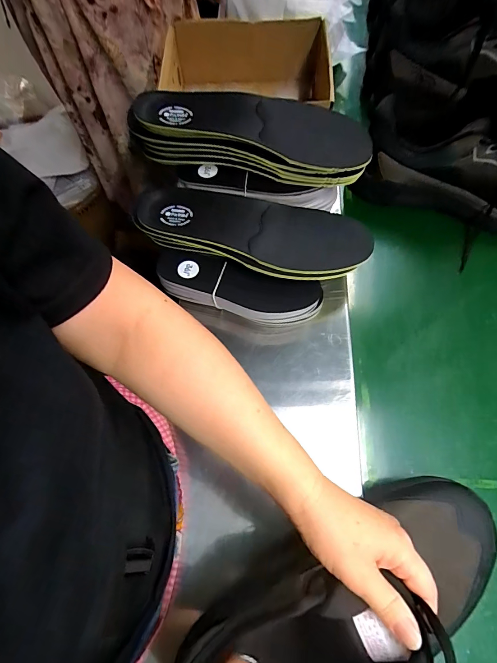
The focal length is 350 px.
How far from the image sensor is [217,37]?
1.843 ft

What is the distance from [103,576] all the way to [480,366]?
1.633ft

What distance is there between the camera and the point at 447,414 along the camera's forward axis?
1.498 ft

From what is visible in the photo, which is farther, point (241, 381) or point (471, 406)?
point (471, 406)

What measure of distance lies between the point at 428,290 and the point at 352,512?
15.70 inches

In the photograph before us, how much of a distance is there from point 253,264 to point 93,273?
0.773 ft

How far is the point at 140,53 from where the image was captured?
0.68 meters

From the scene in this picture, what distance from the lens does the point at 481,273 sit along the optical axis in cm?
52.7

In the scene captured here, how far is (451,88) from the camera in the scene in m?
0.62

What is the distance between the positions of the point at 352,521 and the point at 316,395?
0.685ft

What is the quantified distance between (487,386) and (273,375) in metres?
0.29

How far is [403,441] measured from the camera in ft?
1.45

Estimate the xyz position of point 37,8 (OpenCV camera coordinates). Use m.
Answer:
(-0.359, -0.551, 0.603)

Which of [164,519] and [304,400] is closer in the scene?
[164,519]

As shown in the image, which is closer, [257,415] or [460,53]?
[257,415]

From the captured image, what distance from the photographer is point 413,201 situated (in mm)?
555

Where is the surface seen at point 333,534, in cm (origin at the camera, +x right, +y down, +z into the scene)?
(5.7, 13.6, 23.6)

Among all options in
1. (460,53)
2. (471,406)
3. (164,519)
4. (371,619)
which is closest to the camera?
(371,619)

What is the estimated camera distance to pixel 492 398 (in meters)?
0.46

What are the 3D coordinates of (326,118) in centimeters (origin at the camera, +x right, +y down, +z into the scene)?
(10.1, -27.4, 45.5)

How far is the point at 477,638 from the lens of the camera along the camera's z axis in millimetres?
362

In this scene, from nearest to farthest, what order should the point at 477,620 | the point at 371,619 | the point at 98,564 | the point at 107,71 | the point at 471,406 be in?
the point at 98,564 < the point at 371,619 < the point at 477,620 < the point at 471,406 < the point at 107,71

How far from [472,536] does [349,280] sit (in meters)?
0.33
